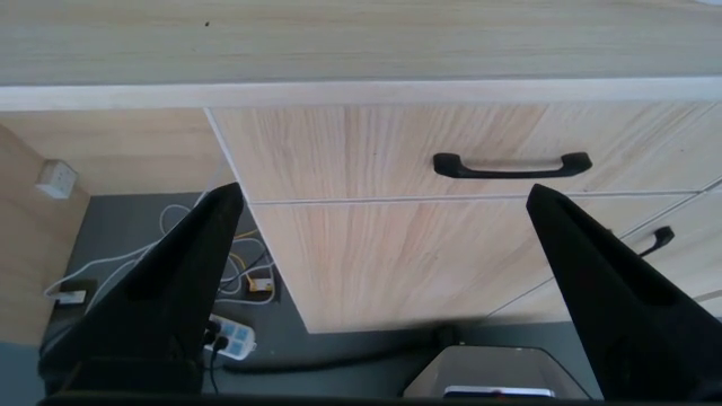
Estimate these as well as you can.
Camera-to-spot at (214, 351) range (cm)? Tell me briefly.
Somewhere near 89.6 cm.
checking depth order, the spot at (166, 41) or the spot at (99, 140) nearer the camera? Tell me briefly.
The spot at (166, 41), it seems.
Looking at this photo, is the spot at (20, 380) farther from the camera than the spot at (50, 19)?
Yes
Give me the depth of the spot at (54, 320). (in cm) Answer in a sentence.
Its depth is about 93.3 cm.
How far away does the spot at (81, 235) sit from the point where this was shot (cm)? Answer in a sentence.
It's about 102.4 cm away.
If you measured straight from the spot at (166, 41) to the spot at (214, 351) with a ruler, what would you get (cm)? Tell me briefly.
Roughly 84.4 cm.
